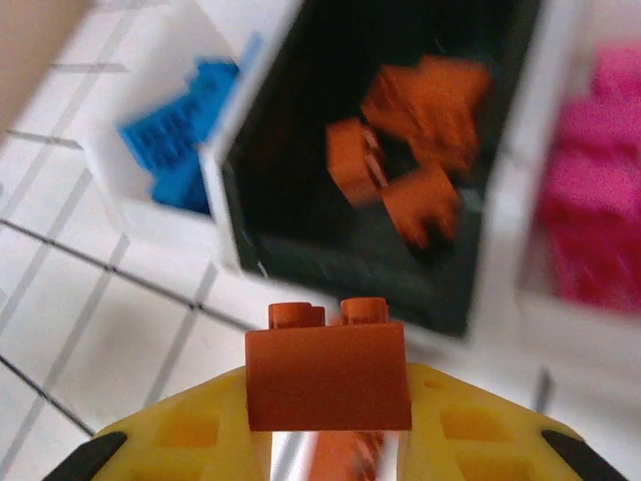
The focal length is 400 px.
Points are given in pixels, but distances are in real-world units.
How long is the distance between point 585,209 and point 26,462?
0.36 meters

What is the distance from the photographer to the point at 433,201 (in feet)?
0.59

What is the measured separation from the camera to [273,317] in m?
0.09

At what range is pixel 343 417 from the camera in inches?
2.90

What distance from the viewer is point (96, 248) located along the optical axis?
32.7 centimetres

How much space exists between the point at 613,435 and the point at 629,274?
0.06 m

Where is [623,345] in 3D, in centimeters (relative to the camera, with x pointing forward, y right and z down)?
(12.4, 9.6, 3.2)

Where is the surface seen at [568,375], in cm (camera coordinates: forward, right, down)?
(13.8, 8.8, 4.6)

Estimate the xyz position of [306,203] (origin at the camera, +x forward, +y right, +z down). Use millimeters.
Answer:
(236, -8, -24)

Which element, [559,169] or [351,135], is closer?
[559,169]

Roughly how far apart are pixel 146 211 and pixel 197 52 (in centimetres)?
12.9

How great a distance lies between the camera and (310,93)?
0.22 metres

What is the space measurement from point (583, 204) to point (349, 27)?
163 millimetres

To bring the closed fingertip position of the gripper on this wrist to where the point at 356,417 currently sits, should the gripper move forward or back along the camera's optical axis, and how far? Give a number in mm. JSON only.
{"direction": "back", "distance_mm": 20}

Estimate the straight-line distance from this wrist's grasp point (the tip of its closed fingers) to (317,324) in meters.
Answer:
0.02

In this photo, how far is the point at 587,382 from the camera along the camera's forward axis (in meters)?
0.14

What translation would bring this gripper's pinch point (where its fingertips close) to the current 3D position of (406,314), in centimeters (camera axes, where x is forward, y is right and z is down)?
(7.4, 3.4, -0.5)

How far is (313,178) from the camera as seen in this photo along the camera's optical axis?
0.780 feet

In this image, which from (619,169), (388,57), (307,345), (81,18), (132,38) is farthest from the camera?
(81,18)

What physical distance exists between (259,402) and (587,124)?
0.17m

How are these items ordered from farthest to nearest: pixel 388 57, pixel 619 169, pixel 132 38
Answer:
pixel 132 38 → pixel 388 57 → pixel 619 169

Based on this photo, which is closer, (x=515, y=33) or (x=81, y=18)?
(x=515, y=33)

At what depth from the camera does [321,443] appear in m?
0.16

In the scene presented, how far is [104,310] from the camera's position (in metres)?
0.29

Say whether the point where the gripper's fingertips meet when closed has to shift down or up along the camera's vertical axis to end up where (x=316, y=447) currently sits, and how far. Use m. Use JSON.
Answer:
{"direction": "down", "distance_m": 0.050}

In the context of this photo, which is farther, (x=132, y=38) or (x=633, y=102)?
(x=132, y=38)

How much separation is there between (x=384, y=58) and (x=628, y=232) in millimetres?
178
